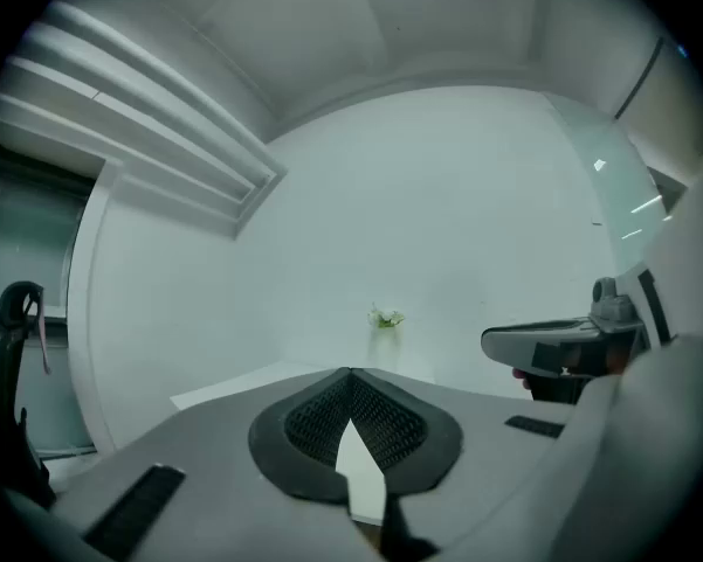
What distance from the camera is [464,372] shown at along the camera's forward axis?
60.7 cm

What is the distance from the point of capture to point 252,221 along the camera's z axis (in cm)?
119.1

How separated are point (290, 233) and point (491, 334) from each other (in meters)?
1.078

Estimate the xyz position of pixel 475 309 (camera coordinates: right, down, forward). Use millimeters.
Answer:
(503, 114, 628)

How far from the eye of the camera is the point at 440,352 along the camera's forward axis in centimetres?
65.8

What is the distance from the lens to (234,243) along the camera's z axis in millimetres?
1250

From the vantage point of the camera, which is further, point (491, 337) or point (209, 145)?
point (209, 145)

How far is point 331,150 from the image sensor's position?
0.986 meters

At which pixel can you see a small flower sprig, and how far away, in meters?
(385, 320), 0.608 meters

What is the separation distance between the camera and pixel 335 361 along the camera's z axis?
0.827m

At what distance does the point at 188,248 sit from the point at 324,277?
38.30 inches

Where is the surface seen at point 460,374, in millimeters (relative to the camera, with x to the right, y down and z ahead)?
(449, 386, 613)

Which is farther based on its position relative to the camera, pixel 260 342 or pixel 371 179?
pixel 260 342

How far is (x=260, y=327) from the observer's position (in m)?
1.037

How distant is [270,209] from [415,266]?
102.6cm

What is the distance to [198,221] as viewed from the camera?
97.8 cm

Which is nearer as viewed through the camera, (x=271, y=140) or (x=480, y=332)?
(x=480, y=332)

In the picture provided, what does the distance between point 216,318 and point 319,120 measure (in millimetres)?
1681
